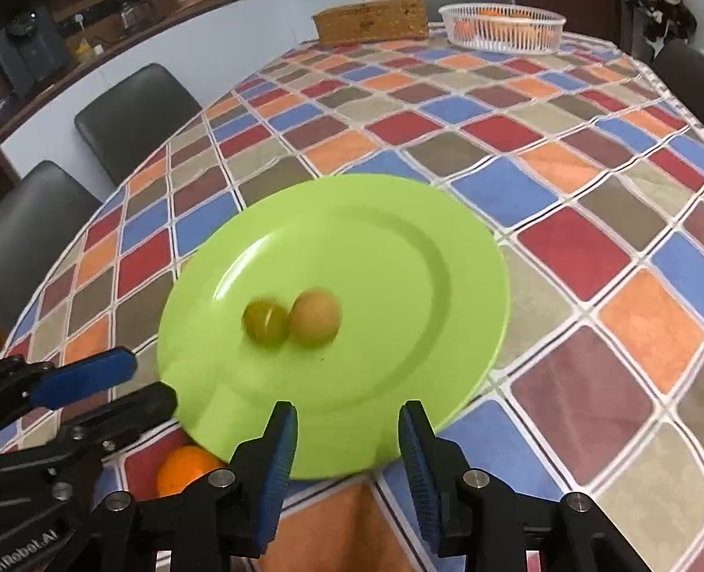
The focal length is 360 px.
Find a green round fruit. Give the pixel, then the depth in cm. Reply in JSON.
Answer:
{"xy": [266, 323], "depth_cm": 20.1}

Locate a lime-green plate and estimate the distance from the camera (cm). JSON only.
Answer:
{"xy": [401, 229], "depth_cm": 24.3}

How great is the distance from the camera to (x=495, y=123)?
339mm

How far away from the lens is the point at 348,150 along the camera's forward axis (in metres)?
0.35

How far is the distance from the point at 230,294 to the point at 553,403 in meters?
0.21

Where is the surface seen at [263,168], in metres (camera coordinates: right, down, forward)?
(-0.095, -0.128, 0.366)

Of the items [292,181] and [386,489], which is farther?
[292,181]

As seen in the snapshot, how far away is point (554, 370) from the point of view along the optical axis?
0.17 meters

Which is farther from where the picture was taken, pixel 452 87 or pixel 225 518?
pixel 452 87

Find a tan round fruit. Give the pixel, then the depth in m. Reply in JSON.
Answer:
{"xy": [315, 317], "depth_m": 0.189}

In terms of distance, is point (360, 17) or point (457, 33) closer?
point (457, 33)

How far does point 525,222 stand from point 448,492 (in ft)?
0.71

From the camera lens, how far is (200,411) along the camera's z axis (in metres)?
0.17

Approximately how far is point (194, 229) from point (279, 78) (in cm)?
47.3

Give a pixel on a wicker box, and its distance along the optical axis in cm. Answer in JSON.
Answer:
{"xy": [371, 19], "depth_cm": 65.2}

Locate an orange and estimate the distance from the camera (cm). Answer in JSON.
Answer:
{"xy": [183, 469], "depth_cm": 13.8}

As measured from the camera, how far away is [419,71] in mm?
488

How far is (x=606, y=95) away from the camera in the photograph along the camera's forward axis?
1.212 feet

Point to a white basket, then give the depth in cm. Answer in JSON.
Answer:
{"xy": [502, 24], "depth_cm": 49.9}

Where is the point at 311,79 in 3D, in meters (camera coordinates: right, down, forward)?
(-0.072, -0.377, 0.568)

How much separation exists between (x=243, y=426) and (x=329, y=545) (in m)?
0.07

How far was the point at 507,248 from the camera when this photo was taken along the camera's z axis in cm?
22.4

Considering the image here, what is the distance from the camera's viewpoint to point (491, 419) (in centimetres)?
15.8
